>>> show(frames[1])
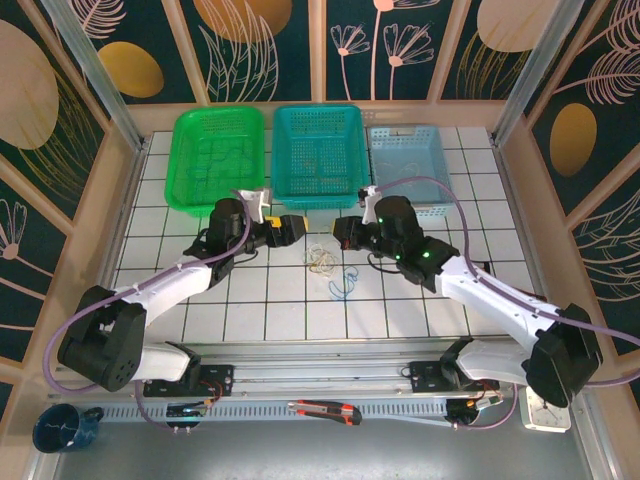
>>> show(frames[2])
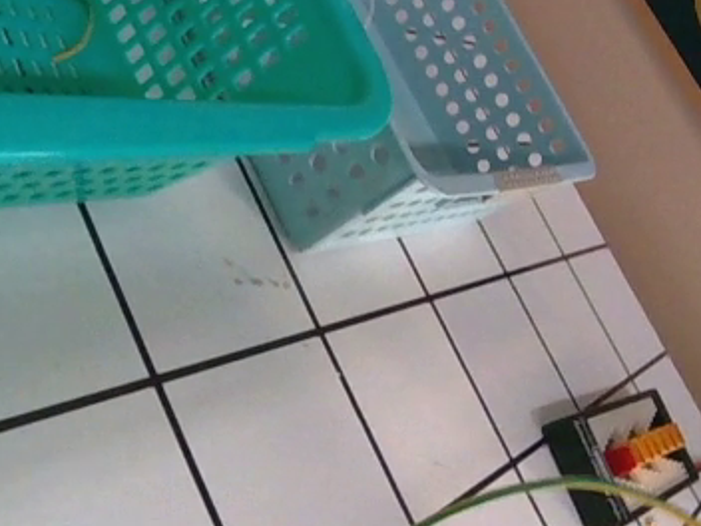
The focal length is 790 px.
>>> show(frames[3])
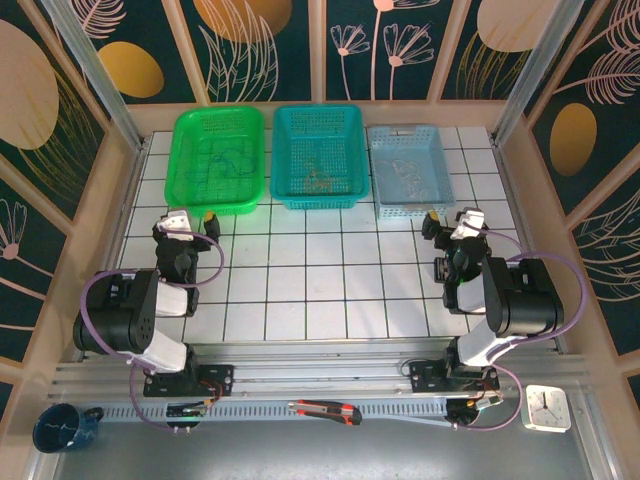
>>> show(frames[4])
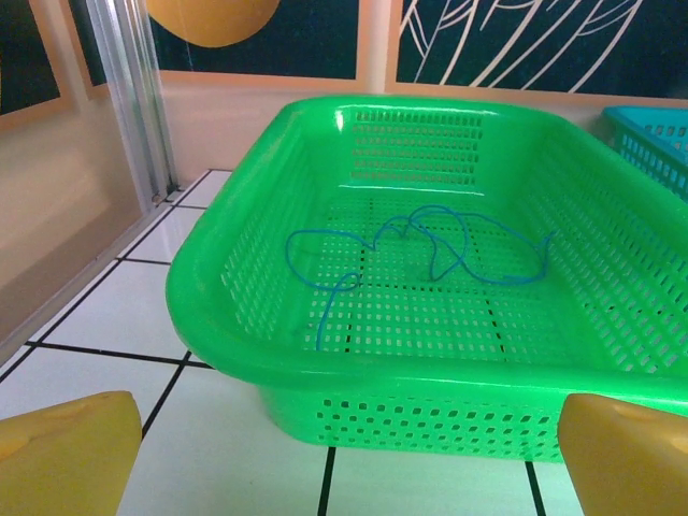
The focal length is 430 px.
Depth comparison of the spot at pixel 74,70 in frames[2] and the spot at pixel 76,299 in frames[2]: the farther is the spot at pixel 74,70 in frames[2].
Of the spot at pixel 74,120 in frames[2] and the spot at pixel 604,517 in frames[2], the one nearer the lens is the spot at pixel 74,120 in frames[2].
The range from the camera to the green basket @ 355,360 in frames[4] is 14.0 centimeters.
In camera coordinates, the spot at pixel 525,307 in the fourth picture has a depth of 30.6 centimeters.
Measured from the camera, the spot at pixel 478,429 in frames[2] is 42.3 centimeters away.
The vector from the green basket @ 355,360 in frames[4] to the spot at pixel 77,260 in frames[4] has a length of 37.3 centimeters.
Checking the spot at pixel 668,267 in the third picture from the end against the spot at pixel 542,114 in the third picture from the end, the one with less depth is the spot at pixel 542,114 in the third picture from the end.
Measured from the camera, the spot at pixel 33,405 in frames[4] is 23.3 centimeters away.
